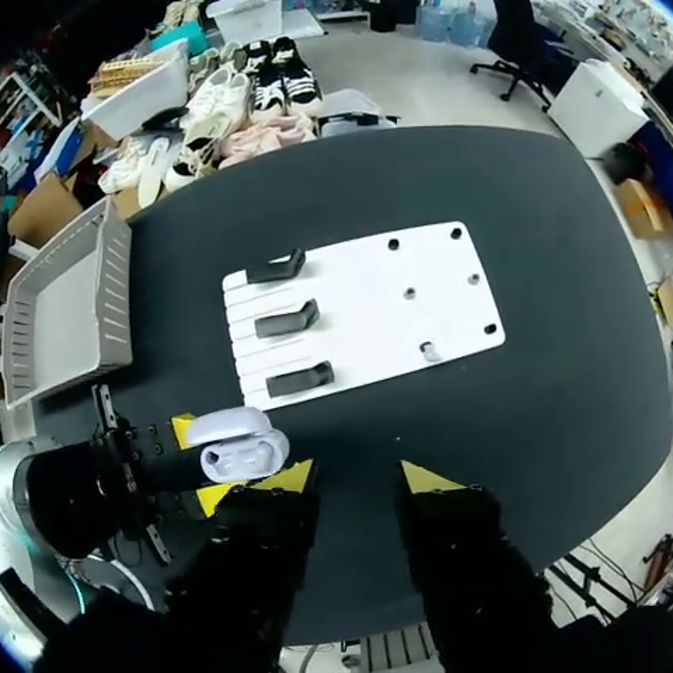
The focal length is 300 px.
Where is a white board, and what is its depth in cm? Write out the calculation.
Location: (387, 302)
Edge pixels: (341, 242), (378, 380)
Apparent size = sqrt((378 - 341)^2 + (380 - 242)^2) = 143 px
Actual size: about 16.0 cm
Distance from the camera = focal length * actual size / apparent size = 300 * 16.0 / 143 = 33.6 cm
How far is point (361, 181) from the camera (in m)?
0.340
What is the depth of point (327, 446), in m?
0.304
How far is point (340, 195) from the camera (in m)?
0.337
